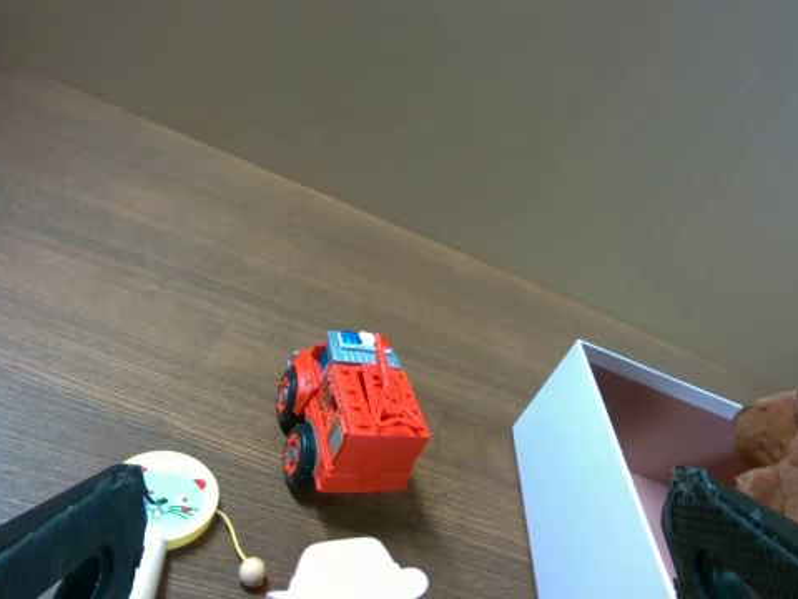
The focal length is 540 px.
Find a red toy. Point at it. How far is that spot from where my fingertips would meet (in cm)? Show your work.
Where the fingertips would meet: at (404, 492), depth ≈ 9.5 cm
Red toy: at (349, 413), depth ≈ 25.7 cm
Ahead = object depth - fingertip depth = 25.7 - 9.5 = 16.2 cm
Right of the fingertips ≈ -2.7 cm
Down from the fingertips ≈ 2.0 cm
Distance = sqrt(ahead^2 + right^2 + down^2) = sqrt(16.2^2 + (-2.7)^2 + 2.0^2) = 16.5 cm
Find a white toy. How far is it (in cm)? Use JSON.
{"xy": [346, 568], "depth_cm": 22.0}
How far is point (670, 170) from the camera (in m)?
0.570
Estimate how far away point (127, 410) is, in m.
0.286
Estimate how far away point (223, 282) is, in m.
0.409
